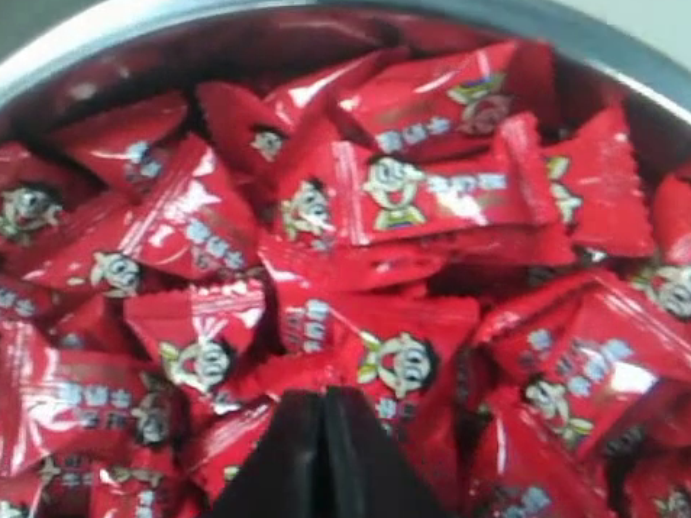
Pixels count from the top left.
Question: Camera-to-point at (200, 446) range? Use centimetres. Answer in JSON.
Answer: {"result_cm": 16.1}

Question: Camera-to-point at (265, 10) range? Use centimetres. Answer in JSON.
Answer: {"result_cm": 13.1}

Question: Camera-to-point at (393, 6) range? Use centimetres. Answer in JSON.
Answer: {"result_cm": 12.9}

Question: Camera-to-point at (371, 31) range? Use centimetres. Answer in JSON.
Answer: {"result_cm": 13.7}

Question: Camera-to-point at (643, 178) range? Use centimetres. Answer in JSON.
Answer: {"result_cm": 14.6}

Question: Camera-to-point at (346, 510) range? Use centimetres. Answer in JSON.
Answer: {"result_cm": 8.1}

